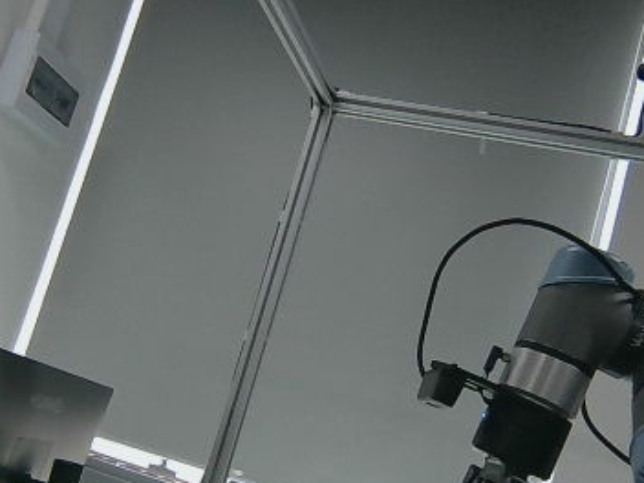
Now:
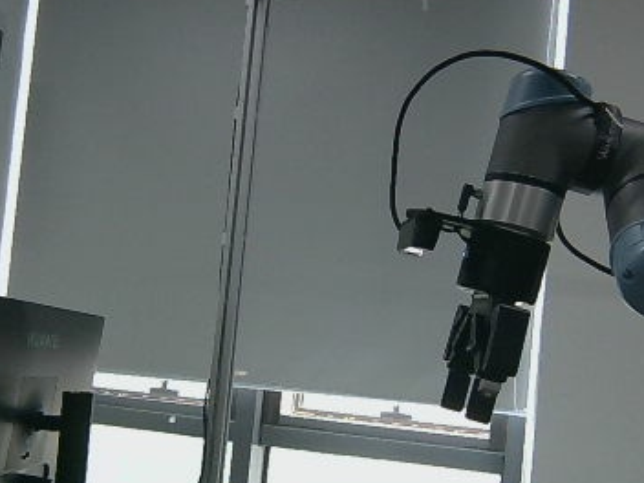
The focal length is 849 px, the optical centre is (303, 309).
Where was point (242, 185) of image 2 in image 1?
[275, 287]
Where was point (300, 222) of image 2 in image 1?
[328, 329]
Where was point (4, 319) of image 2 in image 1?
[11, 375]
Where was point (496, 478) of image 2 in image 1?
out of view
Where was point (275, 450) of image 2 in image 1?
out of view
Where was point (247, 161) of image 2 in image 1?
[285, 265]
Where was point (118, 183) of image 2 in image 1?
[159, 258]
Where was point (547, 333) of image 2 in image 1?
out of view
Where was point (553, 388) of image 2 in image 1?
out of view
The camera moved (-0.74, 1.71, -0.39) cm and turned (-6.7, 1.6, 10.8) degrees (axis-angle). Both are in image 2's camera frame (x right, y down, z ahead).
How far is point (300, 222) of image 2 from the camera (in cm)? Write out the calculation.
In image 1: (328, 329)
Lens distortion: small
With the camera's turn undone = (328, 329) rotated by (6.7, -1.6, -10.8) degrees = (298, 227)
Shift in y = 227 - 222 = 5 px, too small to triangulate
Depth by eye ≈ 261.6 cm
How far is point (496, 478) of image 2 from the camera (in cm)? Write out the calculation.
In image 1: out of view, so can't triangulate
Depth by eye ≈ 261.8 cm
